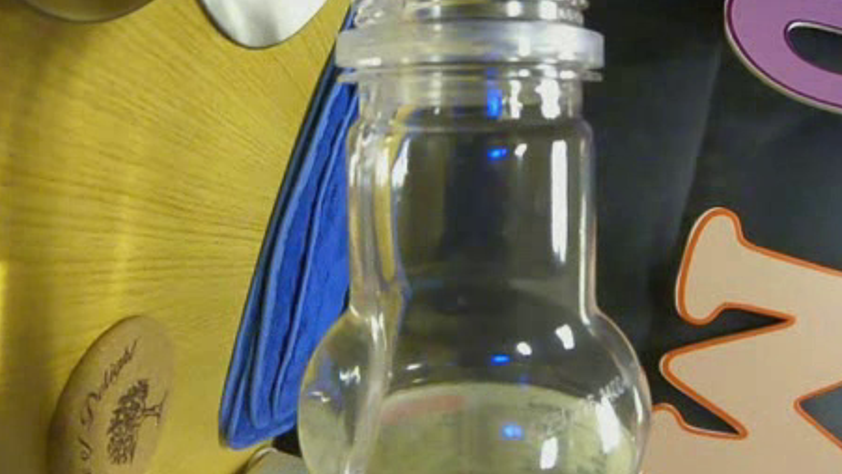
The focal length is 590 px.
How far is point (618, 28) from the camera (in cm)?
58.6
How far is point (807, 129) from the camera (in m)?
0.574
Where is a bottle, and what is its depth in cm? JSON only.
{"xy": [475, 381], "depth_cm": 8.0}
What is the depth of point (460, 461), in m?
0.077
